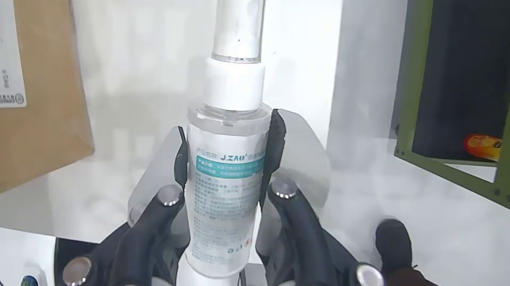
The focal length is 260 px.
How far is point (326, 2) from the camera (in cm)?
21.1
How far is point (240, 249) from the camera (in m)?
0.12
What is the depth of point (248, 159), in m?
0.11
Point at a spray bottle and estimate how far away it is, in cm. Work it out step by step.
Pixel: (228, 130)
Endpoints: (188, 129), (267, 131)
Apparent size = sqrt((267 - 188)**2 + (131 - 129)**2) = 79 px
Real size ~ 3.3 cm
Distance = focal length * real size / apparent size = 260 * 3.3 / 79 = 10.9 cm
